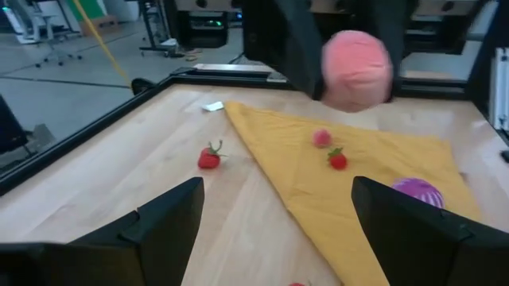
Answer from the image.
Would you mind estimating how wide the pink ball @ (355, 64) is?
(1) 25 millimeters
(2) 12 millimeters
(1)
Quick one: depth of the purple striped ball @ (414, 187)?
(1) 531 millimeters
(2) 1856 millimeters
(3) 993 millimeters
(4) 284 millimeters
(4)
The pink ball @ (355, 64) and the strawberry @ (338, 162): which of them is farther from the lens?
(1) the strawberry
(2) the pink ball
(1)
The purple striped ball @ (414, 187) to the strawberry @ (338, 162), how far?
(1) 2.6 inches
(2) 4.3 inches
(2)
